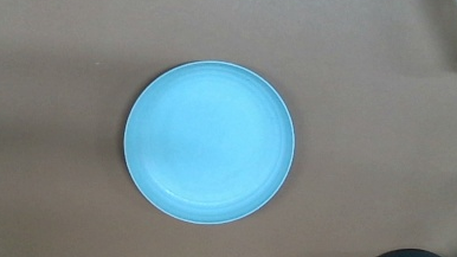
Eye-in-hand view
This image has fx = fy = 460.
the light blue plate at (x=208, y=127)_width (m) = 0.201
